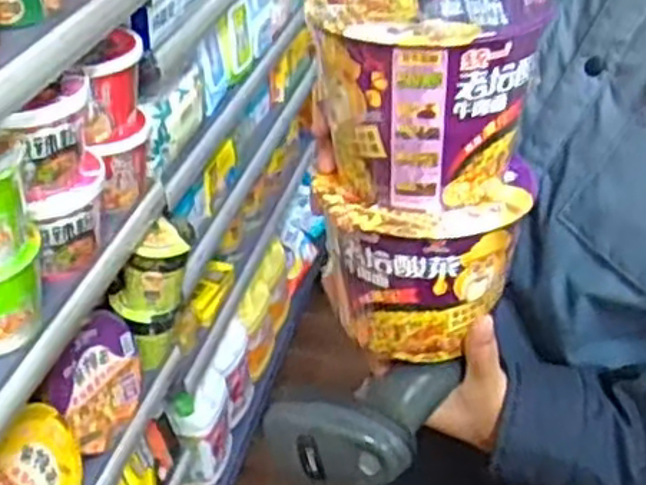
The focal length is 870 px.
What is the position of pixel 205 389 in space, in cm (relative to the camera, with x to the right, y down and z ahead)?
(-20.8, 26.2, 152.1)

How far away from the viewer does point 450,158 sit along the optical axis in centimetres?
47.1

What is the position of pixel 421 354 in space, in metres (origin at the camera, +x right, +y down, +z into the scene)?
(0.061, 0.070, 0.539)

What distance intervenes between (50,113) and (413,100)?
52.4 cm

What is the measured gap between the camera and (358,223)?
1.606 ft

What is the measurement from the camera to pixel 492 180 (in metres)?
0.51

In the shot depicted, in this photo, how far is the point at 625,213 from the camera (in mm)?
542

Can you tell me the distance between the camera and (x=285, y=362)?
6.016ft

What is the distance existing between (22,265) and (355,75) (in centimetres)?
50.1

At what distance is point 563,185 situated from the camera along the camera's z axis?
0.57 m

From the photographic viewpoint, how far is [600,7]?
54.9 centimetres

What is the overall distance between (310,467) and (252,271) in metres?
1.20

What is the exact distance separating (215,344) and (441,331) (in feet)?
3.46

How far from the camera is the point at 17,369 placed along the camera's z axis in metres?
0.88

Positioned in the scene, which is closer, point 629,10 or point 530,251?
point 629,10

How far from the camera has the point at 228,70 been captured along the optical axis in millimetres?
1384

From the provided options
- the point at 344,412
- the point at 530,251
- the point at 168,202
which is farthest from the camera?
the point at 168,202

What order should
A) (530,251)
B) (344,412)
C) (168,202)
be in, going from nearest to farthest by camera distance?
(344,412)
(530,251)
(168,202)

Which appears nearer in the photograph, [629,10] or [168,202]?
[629,10]

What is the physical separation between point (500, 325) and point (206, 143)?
0.80 m

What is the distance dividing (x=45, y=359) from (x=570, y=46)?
64.5 centimetres

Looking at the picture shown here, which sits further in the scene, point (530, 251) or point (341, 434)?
point (530, 251)

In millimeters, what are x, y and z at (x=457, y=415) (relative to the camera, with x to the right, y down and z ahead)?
(87, 113, 561)
